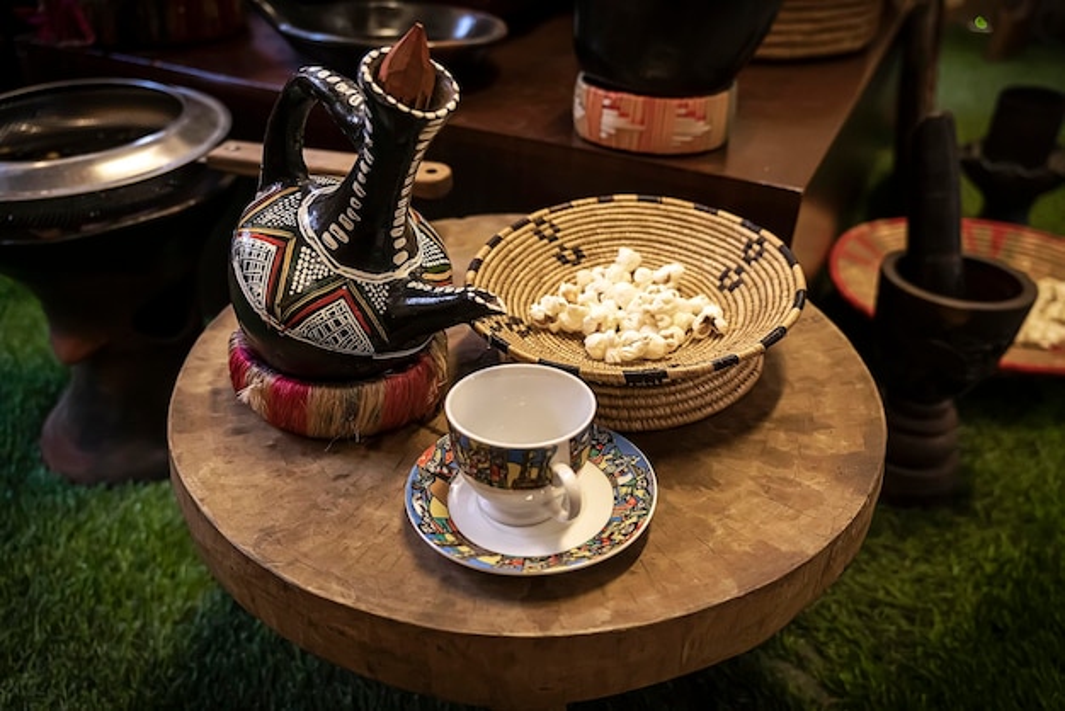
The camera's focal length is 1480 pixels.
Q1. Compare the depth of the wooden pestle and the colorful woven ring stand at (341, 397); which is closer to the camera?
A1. The colorful woven ring stand is the nearer one.

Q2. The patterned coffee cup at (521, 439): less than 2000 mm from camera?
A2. yes

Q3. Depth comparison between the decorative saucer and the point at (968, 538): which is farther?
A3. The point at (968, 538) is the farther one.

